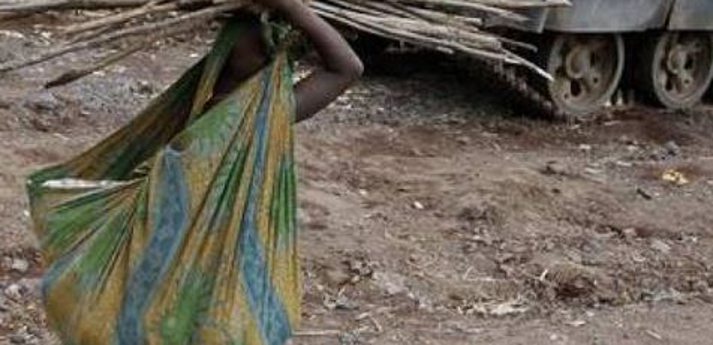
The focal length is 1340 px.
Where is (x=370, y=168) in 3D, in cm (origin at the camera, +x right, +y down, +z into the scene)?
(8, -2, 738)

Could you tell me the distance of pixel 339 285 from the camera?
5617 millimetres

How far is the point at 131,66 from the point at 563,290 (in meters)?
4.29

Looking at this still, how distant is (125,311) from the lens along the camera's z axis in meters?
2.77

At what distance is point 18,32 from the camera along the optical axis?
393 inches

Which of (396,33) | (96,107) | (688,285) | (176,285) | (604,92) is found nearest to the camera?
(176,285)

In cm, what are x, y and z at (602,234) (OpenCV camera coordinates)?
(122, 30, 669)

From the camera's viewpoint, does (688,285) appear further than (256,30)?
Yes

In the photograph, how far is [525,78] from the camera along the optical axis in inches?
362

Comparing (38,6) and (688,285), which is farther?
(688,285)

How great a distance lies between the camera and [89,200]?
295 centimetres

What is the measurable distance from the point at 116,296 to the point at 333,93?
71 centimetres

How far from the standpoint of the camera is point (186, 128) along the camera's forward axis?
113 inches

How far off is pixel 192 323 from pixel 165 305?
0.07 m

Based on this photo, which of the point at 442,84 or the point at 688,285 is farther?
the point at 442,84

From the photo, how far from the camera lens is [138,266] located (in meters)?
2.77

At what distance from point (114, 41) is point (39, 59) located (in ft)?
0.72

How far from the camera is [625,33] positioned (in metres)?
9.83

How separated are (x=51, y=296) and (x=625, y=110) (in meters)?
7.54

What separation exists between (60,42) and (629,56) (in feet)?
25.2

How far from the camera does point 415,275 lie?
228 inches

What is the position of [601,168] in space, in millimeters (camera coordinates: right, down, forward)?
(1454, -25, 8030)

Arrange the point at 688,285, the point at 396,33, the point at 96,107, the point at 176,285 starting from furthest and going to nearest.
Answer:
the point at 96,107 → the point at 688,285 → the point at 396,33 → the point at 176,285
